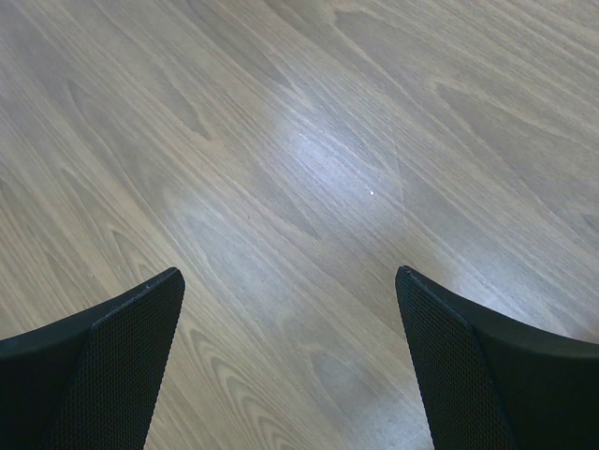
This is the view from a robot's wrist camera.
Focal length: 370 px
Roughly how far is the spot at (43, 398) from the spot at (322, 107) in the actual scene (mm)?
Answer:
271
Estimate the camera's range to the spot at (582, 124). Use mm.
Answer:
243
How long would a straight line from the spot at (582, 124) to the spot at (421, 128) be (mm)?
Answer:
103
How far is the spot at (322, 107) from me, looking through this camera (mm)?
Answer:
299
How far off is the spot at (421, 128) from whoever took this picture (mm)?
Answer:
274
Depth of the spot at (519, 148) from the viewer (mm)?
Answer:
253
